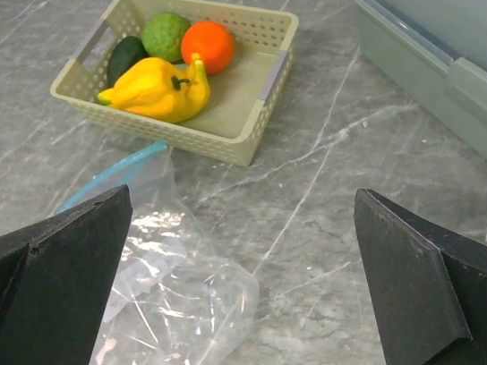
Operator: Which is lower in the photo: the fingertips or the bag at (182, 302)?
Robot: The bag at (182, 302)
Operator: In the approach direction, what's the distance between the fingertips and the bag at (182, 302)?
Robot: 6.9cm
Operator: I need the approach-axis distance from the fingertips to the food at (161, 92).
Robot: 27.8cm
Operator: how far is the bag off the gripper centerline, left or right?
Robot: Left 8.0cm
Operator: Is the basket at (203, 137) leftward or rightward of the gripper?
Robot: Left
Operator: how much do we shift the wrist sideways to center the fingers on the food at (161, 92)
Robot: Left 11.2cm
